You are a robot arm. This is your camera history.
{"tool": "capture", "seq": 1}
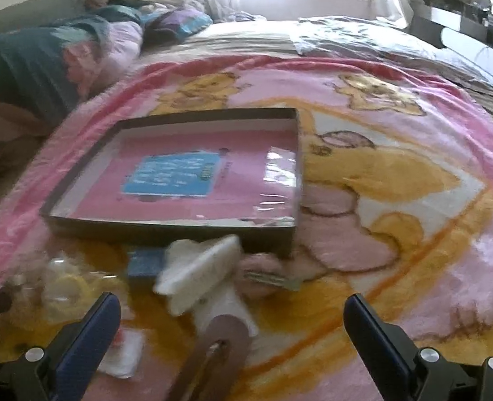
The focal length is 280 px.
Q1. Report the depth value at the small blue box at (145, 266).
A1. 21.3 cm

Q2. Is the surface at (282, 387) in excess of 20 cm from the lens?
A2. no

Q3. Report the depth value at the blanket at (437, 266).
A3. 21.0 cm

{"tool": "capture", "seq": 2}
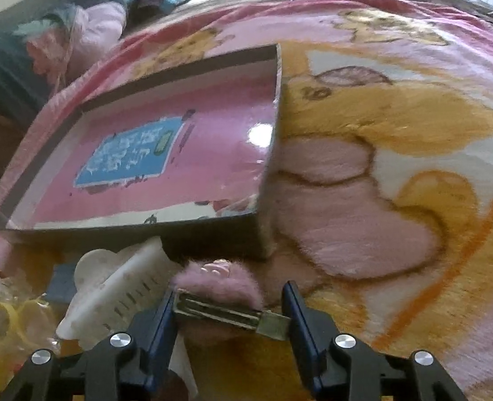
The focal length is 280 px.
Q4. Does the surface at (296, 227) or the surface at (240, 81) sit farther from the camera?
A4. the surface at (240, 81)

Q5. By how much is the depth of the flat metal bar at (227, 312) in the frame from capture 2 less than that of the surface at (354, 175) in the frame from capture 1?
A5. 21.9 cm

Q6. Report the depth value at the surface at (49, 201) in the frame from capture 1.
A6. 28.4 cm

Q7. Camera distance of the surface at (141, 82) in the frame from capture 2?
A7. 31.0 cm

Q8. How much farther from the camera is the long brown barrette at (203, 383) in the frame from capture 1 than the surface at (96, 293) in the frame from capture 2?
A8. 2.7 cm

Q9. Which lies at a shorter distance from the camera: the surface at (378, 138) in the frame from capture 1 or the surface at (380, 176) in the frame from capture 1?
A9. the surface at (380, 176) in the frame from capture 1

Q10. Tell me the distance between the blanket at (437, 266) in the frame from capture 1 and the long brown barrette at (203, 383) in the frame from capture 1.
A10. 22.5 cm

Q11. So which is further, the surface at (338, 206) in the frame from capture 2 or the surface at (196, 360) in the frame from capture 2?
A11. the surface at (338, 206) in the frame from capture 2

